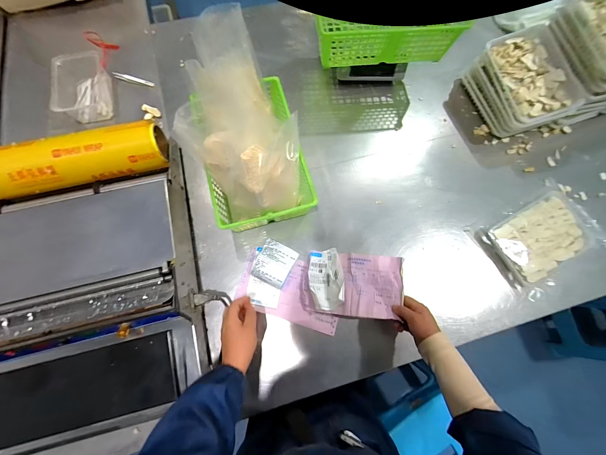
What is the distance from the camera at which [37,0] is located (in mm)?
728

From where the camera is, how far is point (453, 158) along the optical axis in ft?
2.236

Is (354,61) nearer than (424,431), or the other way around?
(354,61)

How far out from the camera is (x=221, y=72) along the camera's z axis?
47.5cm

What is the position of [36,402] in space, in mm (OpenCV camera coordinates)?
(-499, 328, 483)

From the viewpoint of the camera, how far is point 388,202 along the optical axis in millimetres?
653

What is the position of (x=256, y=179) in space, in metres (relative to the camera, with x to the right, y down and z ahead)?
(-0.081, -0.084, 0.452)

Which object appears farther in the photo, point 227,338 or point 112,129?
point 112,129

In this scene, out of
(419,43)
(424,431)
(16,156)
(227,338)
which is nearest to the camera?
(227,338)

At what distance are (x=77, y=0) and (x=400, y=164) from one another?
1.047 m

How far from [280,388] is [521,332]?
1493mm

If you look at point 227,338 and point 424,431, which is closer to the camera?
point 227,338

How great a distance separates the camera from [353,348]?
55.9cm

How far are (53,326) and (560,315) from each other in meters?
1.767

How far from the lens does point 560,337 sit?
122.3 centimetres

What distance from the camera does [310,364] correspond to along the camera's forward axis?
55.6 centimetres

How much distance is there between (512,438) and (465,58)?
83.1 centimetres

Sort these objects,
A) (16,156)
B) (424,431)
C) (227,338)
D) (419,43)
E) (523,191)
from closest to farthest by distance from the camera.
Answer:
(227,338) < (16,156) < (419,43) < (523,191) < (424,431)

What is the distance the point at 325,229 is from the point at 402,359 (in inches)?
13.03

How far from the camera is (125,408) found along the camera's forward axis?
0.463m

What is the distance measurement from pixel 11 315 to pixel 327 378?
1.939 ft

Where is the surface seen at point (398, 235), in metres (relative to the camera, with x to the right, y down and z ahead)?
(0.240, 0.021, 0.646)

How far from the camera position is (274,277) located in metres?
0.574
